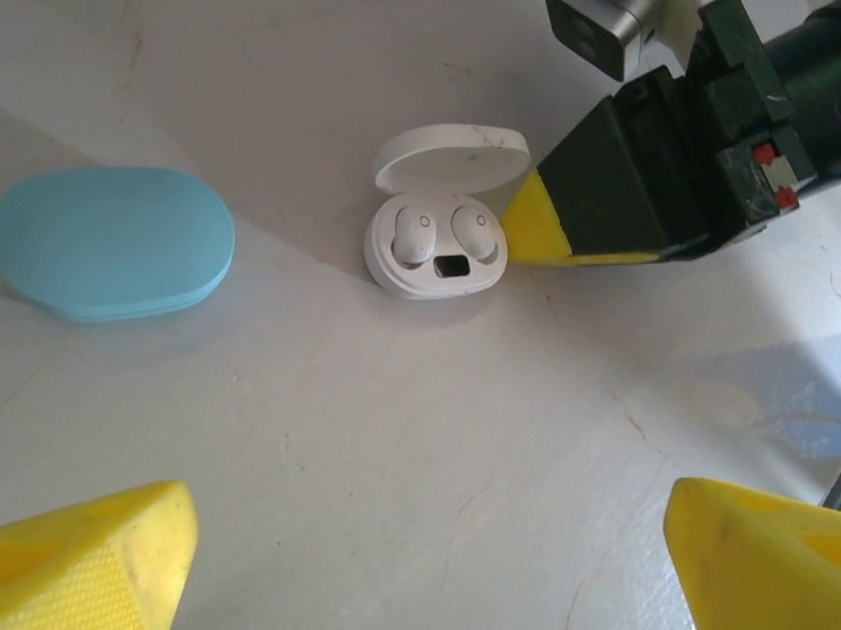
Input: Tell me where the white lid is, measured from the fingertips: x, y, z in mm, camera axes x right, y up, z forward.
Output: 7, 88, 82
